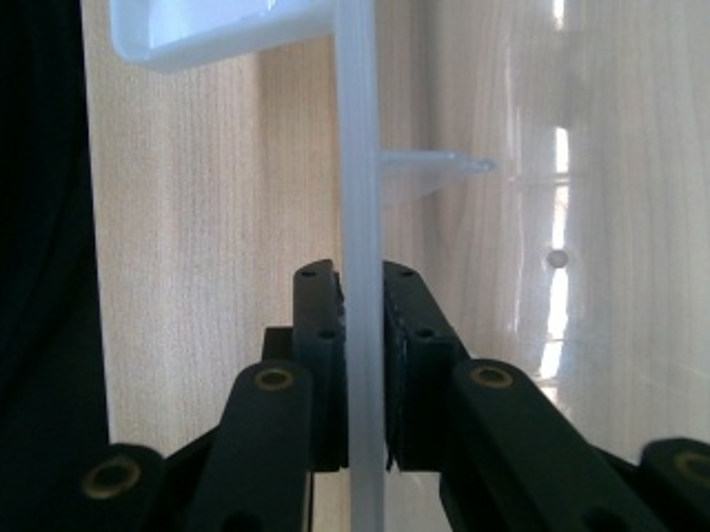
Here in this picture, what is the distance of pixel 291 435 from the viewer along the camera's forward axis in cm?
5.9

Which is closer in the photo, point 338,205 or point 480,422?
point 480,422

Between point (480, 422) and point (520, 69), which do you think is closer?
point (480, 422)

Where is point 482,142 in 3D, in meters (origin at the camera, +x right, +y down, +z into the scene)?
(0.042, -0.041, 0.165)

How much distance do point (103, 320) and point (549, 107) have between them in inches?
6.61

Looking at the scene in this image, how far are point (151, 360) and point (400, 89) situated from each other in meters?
0.13

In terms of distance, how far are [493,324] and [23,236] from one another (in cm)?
19.8

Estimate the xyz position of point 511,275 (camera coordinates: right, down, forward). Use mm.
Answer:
(52, 3, 169)

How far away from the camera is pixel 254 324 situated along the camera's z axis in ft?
0.54

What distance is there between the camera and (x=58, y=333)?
0.22 m

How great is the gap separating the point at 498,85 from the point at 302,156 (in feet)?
0.23

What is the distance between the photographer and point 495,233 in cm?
16.7

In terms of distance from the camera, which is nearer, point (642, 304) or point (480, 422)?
point (480, 422)

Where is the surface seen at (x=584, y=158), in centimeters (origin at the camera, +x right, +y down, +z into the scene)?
(7.6, -3.6, 16.8)

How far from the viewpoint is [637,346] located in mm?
173

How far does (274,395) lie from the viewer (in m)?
0.07

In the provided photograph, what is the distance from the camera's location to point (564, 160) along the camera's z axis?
167 millimetres

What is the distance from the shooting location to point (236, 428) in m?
0.06

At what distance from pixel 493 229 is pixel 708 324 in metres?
0.08

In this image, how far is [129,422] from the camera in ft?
0.54

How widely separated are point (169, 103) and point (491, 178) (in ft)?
0.36
